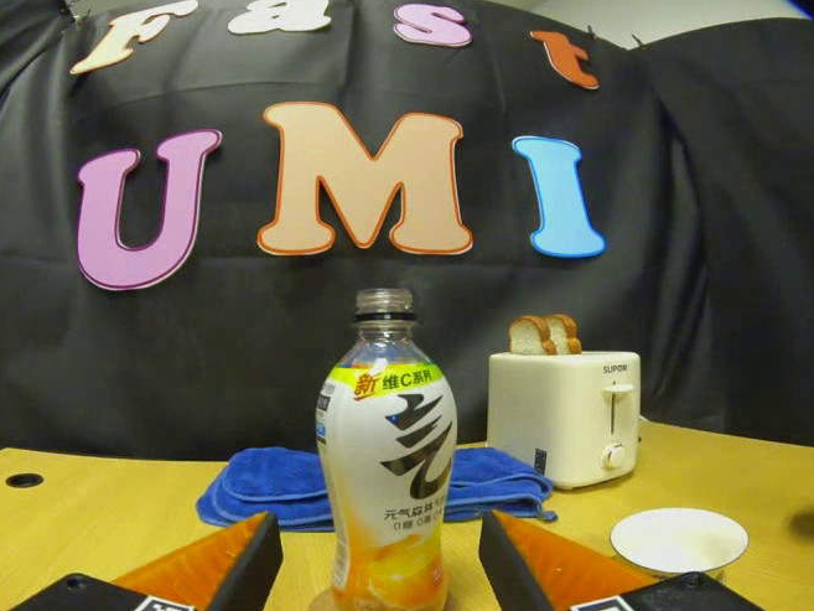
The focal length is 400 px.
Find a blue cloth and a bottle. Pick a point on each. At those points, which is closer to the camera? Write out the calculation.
Blue cloth: at (270, 479), depth ~ 38.9 cm
Bottle: at (387, 404), depth ~ 15.7 cm
Comparison: 15.7 < 38.9
Closer: bottle
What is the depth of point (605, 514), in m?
0.30
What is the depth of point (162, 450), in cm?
55.6
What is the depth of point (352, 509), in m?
0.16
